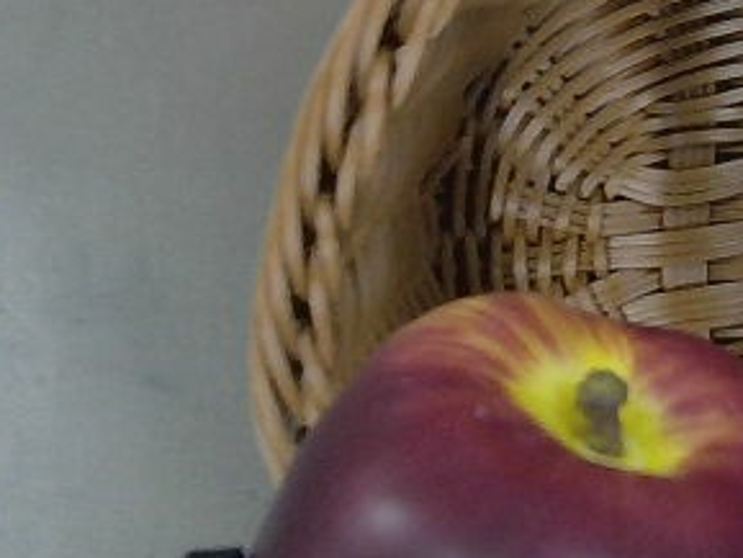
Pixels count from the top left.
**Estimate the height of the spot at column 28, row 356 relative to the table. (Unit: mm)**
0 mm

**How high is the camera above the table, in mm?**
278 mm

